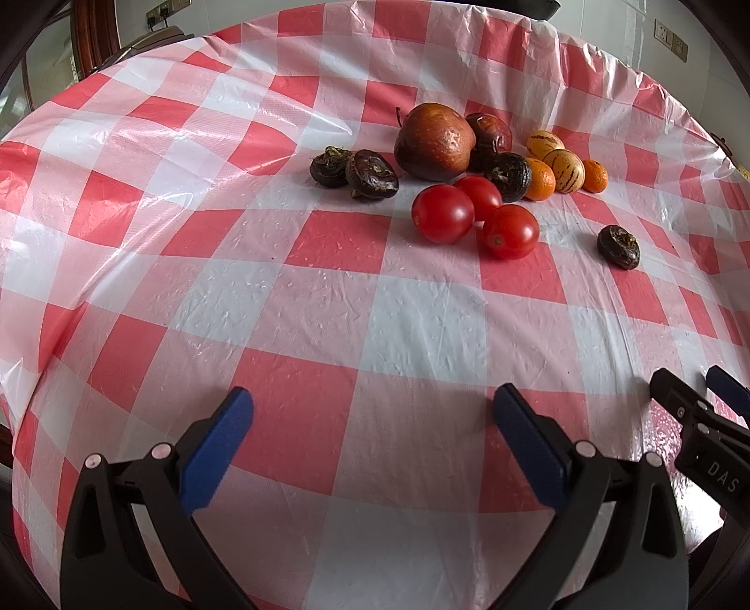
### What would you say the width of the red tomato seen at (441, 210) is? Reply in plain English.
3 cm

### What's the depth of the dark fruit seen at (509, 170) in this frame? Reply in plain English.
18 cm, roughly.

